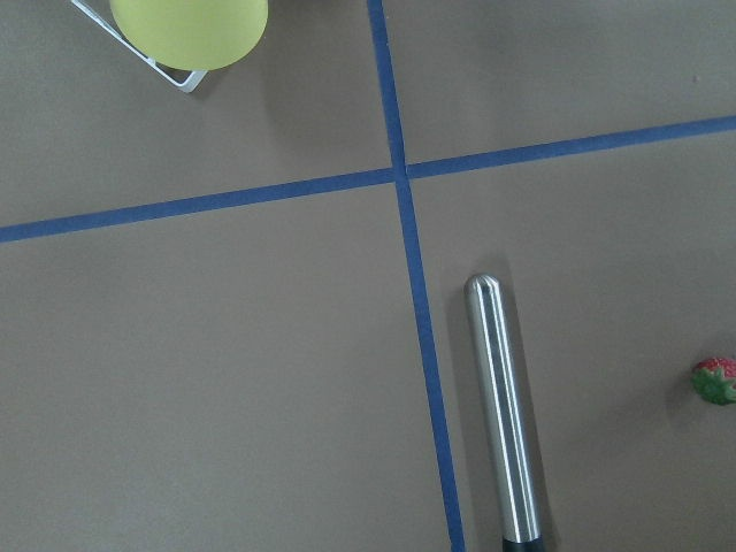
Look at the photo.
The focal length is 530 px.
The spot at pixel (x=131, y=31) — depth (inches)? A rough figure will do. Depth: 10 in.
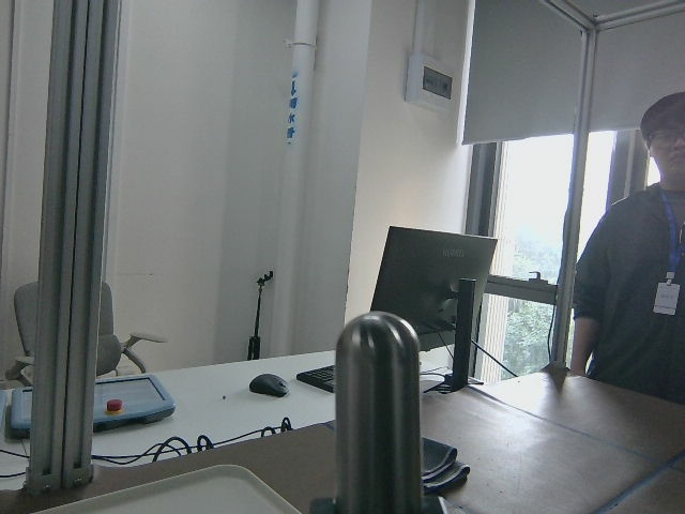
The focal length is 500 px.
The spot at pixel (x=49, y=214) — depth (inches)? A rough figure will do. Depth: 22 in.
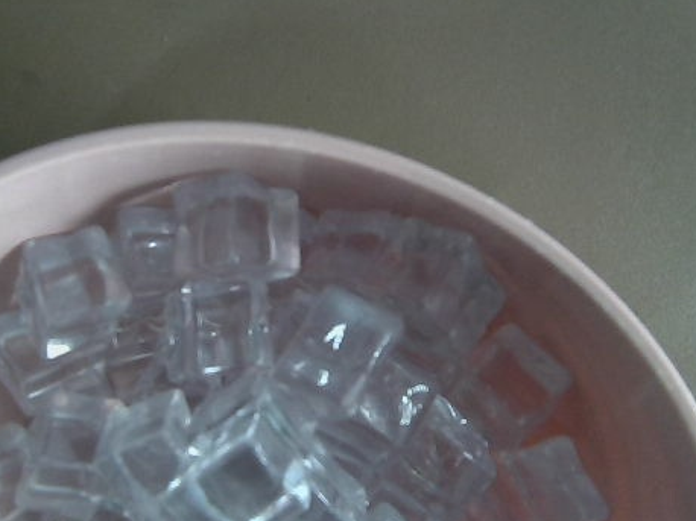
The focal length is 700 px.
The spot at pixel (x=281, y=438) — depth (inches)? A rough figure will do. Depth: 6 in.
